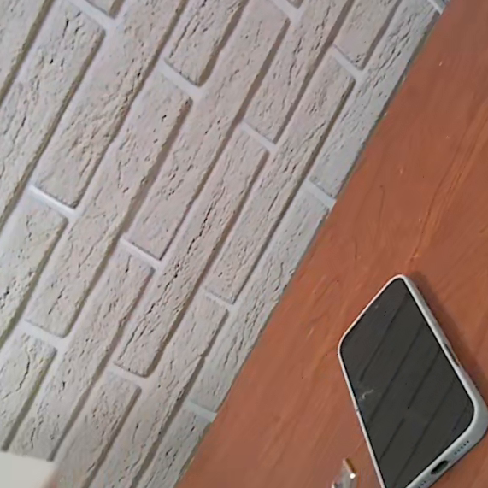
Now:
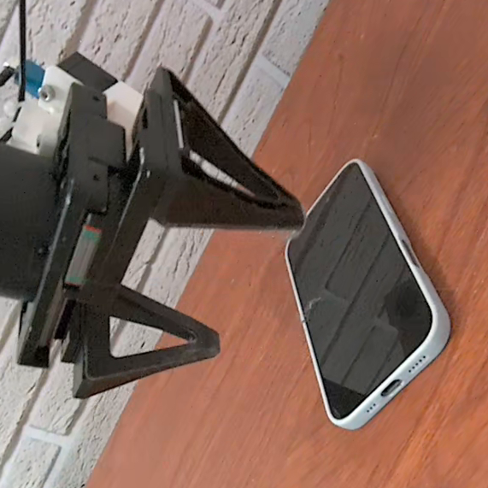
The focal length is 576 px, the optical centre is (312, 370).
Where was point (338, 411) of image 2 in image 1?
[392, 487]
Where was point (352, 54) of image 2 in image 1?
[392, 185]
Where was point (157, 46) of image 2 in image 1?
[222, 174]
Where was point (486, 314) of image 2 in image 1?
out of view
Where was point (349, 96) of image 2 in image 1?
[391, 220]
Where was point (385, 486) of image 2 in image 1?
out of view
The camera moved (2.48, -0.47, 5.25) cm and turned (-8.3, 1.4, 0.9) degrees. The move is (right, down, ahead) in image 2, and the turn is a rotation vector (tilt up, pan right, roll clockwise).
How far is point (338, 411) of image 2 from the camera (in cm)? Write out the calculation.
In image 1: (392, 487)
Lens distortion: small, but non-square pixels can throw off triangulation
Depth ≈ 27.8 cm
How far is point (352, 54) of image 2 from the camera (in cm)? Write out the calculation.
In image 1: (392, 185)
Lens distortion: small, but non-square pixels can throw off triangulation
Depth ≈ 41.8 cm
